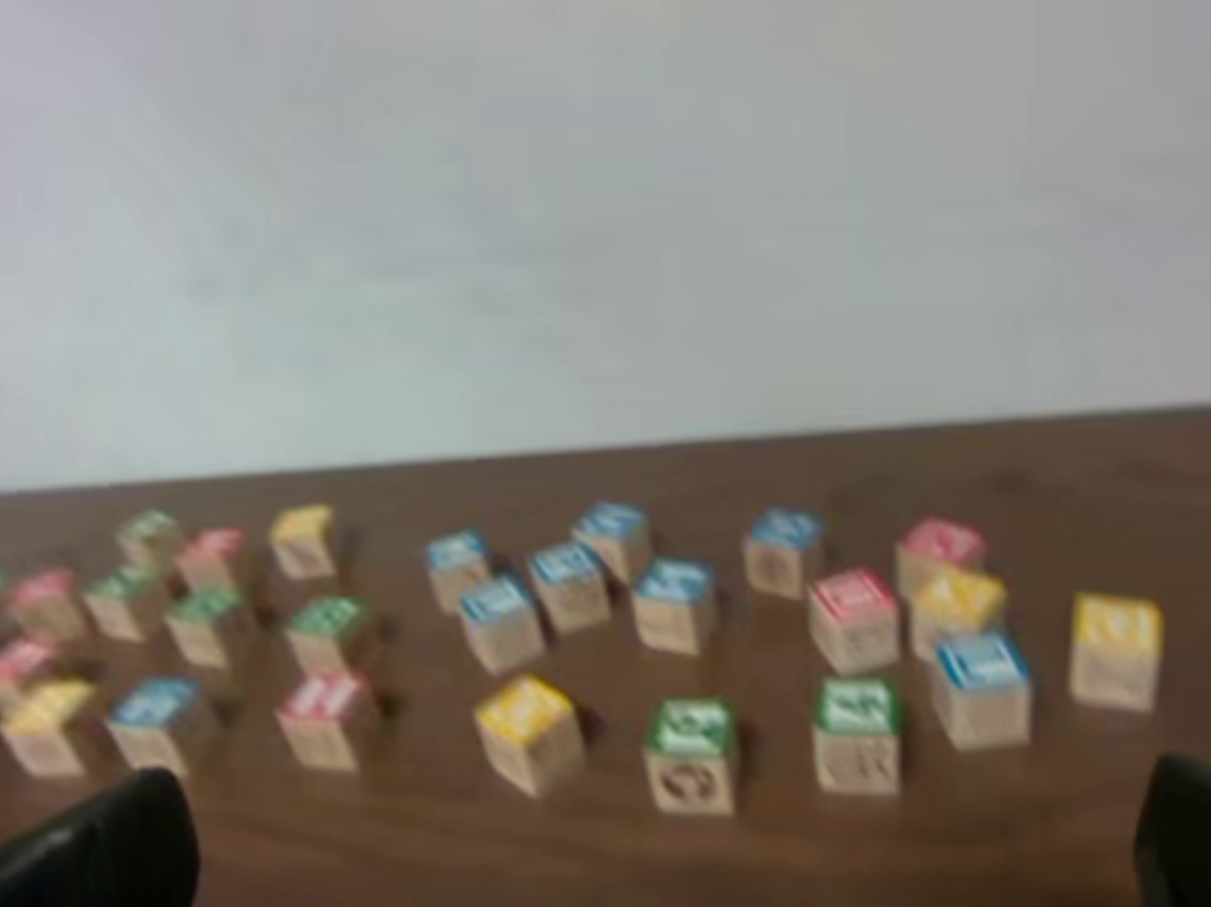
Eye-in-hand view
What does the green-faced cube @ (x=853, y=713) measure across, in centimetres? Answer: 3.0 centimetres
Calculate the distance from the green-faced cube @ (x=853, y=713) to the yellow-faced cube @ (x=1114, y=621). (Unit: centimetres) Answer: 11.6 centimetres
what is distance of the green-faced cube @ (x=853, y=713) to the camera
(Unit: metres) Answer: 0.353 metres
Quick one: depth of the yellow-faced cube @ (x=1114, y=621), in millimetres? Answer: 372 millimetres
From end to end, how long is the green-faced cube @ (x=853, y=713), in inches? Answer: 1.7 inches
